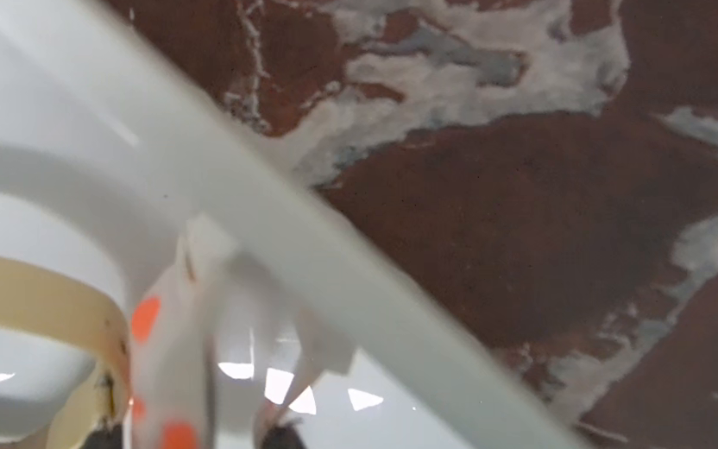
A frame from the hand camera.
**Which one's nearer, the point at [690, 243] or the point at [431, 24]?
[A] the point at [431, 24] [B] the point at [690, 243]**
[A] the point at [431, 24]

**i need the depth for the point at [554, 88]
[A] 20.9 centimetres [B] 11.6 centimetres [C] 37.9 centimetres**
[B] 11.6 centimetres

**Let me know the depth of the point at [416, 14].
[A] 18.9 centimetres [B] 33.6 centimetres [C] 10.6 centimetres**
[C] 10.6 centimetres

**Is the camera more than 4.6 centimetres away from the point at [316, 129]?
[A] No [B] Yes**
[B] Yes

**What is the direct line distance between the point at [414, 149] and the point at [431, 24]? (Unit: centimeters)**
2.1 centimetres

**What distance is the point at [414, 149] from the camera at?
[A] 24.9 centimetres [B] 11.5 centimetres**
[B] 11.5 centimetres

